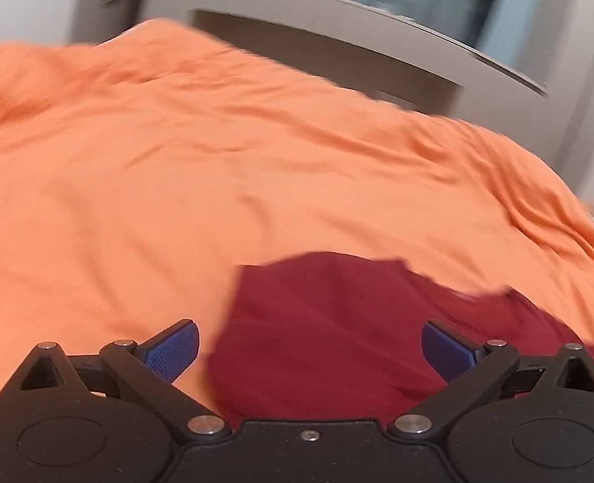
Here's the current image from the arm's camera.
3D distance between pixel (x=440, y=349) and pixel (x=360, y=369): 146 mm
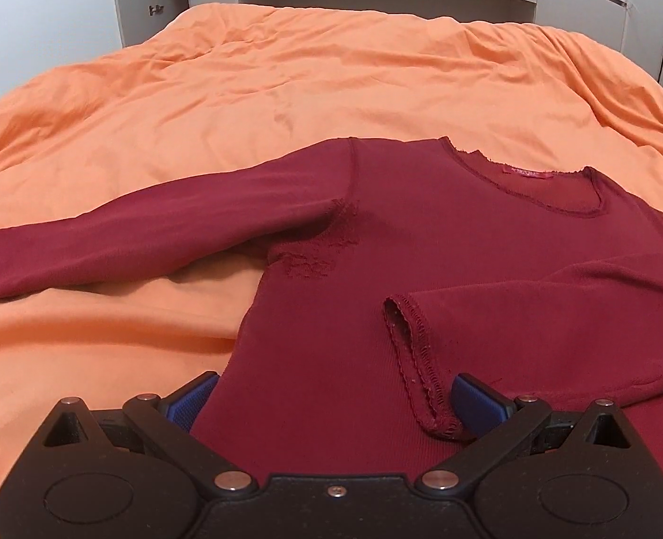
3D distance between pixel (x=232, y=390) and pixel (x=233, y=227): 125 mm
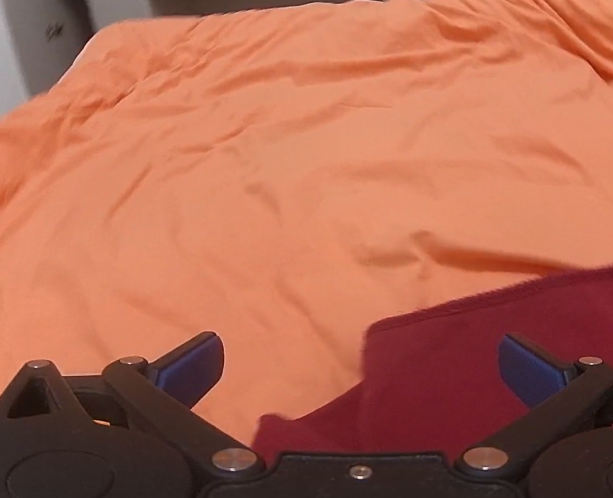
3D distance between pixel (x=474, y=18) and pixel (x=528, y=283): 592 mm
